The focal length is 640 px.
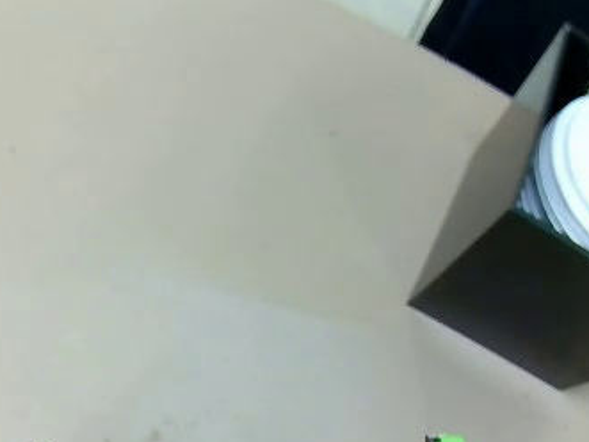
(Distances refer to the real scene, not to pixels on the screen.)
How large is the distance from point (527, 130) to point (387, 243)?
126 millimetres

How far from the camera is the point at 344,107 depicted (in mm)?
411

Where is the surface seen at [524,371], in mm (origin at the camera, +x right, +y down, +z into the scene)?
(138, 85, 362)

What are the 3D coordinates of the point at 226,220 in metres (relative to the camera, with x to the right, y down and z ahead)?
(-0.039, -0.001, 0.373)

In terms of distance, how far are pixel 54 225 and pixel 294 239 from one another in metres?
0.140

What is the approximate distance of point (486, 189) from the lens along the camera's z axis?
0.992ft

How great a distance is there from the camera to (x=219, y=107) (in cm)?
40.0

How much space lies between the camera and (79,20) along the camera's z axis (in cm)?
41.4

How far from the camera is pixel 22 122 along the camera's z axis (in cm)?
38.1

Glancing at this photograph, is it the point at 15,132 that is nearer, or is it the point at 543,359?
the point at 543,359

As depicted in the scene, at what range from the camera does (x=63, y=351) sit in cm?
33.3

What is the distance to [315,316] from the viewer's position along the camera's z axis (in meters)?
0.358

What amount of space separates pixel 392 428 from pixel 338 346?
0.054 metres

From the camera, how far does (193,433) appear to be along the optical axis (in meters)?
0.326

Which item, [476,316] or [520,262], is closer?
[520,262]

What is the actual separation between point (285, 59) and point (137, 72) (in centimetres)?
9.6

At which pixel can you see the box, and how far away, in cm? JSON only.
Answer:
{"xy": [504, 284], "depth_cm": 28.9}

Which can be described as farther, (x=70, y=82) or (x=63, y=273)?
(x=70, y=82)
